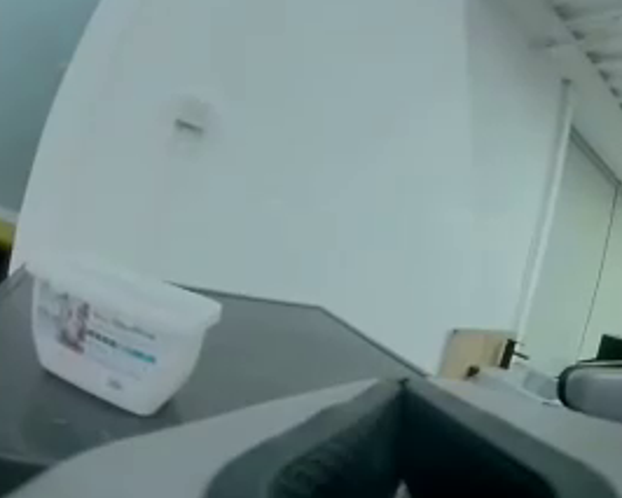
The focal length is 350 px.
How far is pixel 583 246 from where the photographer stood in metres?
2.432

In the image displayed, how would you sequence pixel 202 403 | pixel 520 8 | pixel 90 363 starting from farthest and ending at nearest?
1. pixel 520 8
2. pixel 202 403
3. pixel 90 363

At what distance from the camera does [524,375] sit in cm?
170.8

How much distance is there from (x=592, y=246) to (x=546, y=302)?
0.962 m

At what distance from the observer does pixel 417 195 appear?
1366 mm

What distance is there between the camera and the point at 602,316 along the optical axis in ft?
9.778

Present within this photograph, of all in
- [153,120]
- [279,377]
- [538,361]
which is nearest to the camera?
[279,377]

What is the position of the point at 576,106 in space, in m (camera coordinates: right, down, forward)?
(1.857, -1.010, 1.912)

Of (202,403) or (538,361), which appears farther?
(538,361)

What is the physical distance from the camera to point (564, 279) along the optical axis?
233.7cm

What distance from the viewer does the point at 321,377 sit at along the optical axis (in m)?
0.439

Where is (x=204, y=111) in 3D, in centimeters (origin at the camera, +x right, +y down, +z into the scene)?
(-31.9, -39.0, 98.6)

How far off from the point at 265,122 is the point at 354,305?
0.732 meters

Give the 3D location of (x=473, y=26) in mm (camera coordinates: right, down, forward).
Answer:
(718, -1040, 1322)

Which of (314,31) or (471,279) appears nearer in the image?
(314,31)

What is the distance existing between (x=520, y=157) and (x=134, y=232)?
1805 mm

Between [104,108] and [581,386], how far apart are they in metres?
1.104

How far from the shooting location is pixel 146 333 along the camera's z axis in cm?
26.3

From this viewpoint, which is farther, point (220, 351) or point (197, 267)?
point (197, 267)

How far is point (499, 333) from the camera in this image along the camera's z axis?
5.765 feet

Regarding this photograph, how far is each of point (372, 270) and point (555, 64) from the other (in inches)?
70.50

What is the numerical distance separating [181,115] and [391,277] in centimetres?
95.0

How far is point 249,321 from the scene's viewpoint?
599 millimetres
